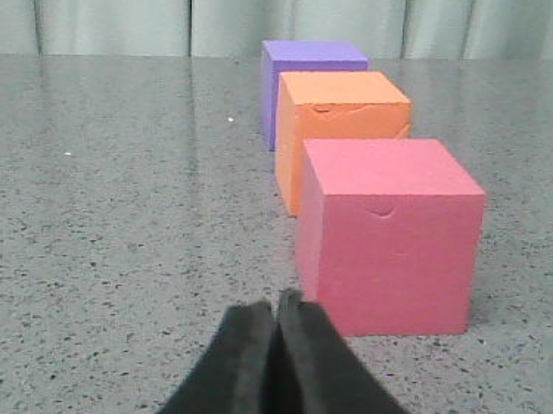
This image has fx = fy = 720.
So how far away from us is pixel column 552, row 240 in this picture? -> 362 mm
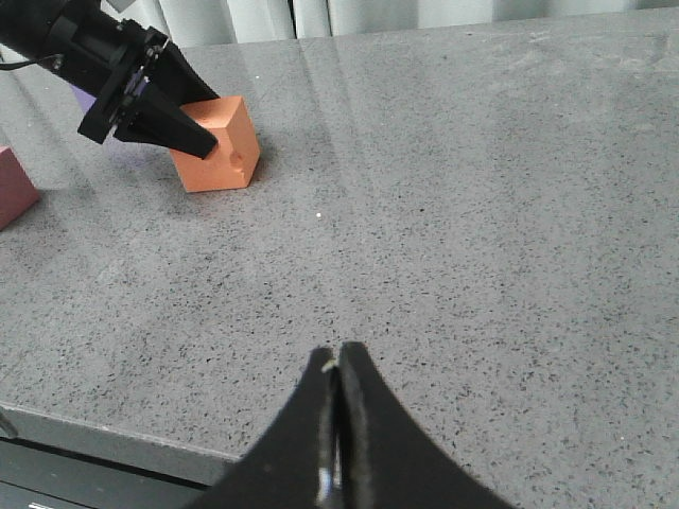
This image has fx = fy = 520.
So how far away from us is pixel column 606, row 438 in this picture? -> 241 mm
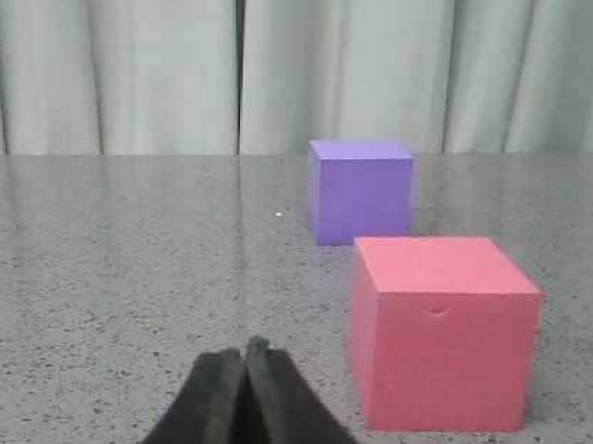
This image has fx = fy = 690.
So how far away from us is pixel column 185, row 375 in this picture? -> 309 mm
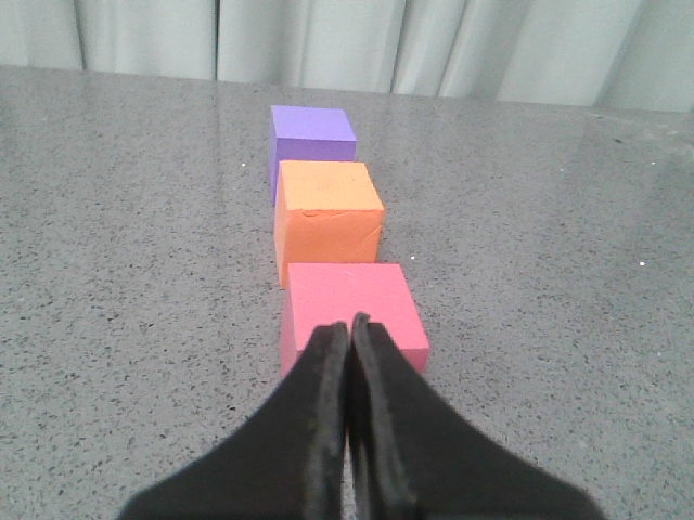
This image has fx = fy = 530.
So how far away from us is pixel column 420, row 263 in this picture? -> 382 mm
